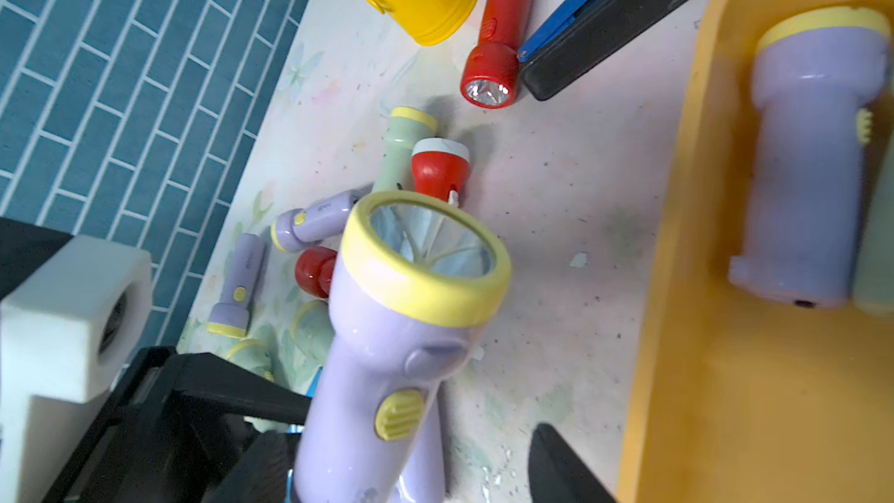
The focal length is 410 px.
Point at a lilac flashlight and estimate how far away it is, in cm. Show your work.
Pixel: (810, 160)
Opposite edges: (779, 301), (832, 7)
Size in pixels = sqrt((832 - 779)^2 + (301 - 7)^2) = 299 px
Real size: about 12.6 cm
Depth = focal length * real size / size in pixels = 410 * 12.6 / 299 = 17.3 cm
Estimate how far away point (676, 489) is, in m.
0.18
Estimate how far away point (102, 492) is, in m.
0.12
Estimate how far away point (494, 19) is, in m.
0.34
